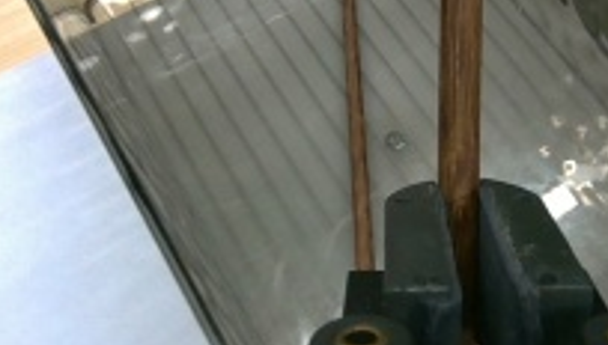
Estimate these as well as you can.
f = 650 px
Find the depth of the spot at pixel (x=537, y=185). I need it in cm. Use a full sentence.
As far as I can tell, the spot at pixel (x=537, y=185) is 21.9 cm from the camera.
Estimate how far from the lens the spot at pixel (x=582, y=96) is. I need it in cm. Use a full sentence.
Looking through the camera, the spot at pixel (x=582, y=96) is about 22.9 cm away.
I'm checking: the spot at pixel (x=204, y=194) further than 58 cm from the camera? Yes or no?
no
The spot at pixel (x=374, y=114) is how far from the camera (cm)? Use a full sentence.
The spot at pixel (x=374, y=114) sits 24.0 cm from the camera.
